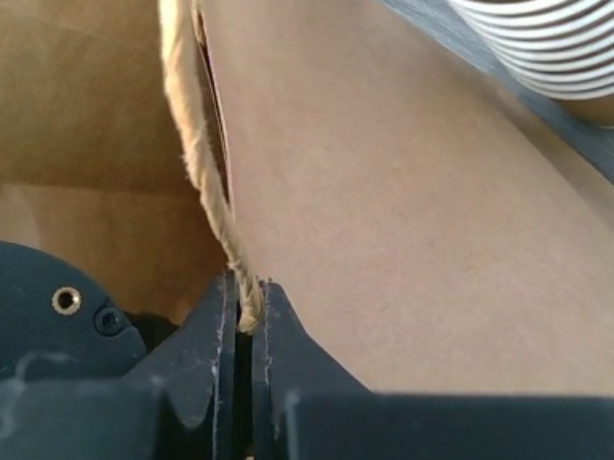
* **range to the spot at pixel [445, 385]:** 18.1 cm.
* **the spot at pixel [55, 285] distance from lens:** 11.8 cm.
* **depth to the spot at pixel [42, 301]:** 11.6 cm.
